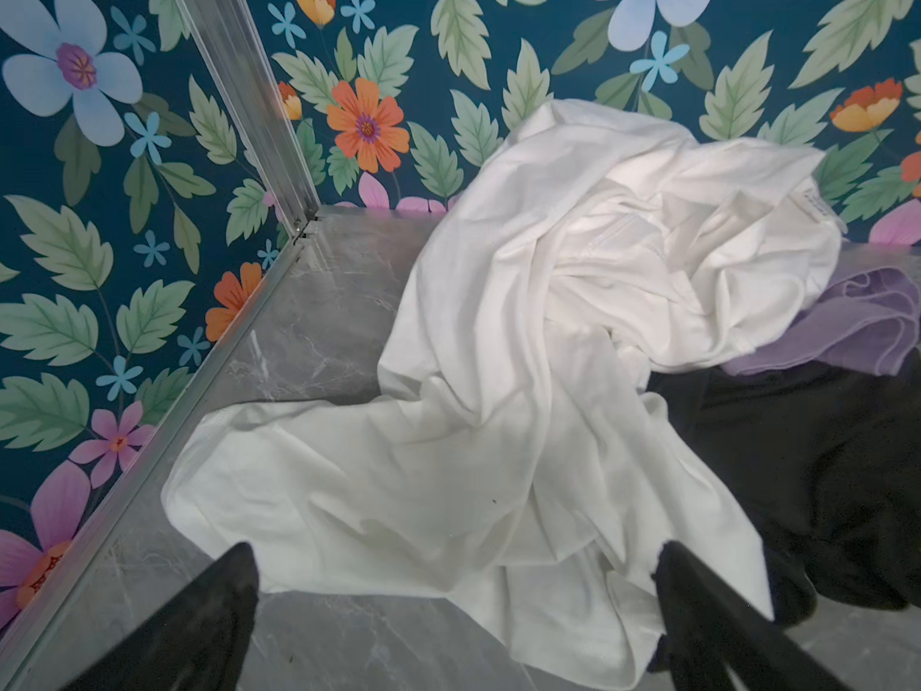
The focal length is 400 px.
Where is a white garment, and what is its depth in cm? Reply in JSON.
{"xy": [499, 378], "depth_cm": 22.0}
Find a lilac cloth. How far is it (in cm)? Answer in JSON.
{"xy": [860, 328], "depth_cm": 18.9}
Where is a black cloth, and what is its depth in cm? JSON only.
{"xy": [809, 458], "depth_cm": 19.1}
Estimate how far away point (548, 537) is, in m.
0.206
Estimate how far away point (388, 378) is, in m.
0.275
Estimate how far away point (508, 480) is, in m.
0.216
